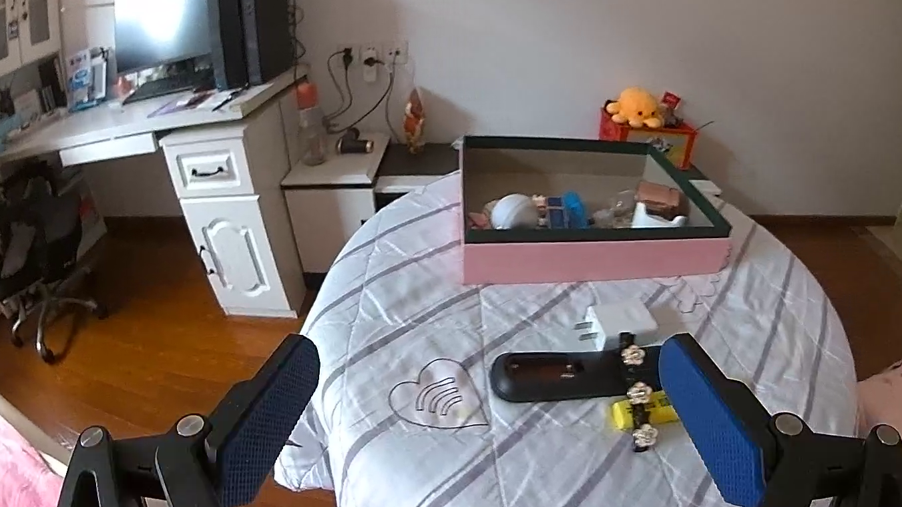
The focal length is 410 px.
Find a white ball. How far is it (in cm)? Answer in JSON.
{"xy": [515, 211], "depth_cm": 37.2}
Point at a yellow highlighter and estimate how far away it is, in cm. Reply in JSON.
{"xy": [619, 413], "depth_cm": 24.7}
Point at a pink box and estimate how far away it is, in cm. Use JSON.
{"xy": [501, 167], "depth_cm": 56.5}
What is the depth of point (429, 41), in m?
1.321
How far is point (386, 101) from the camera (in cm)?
141.1
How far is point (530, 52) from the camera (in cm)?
136.4
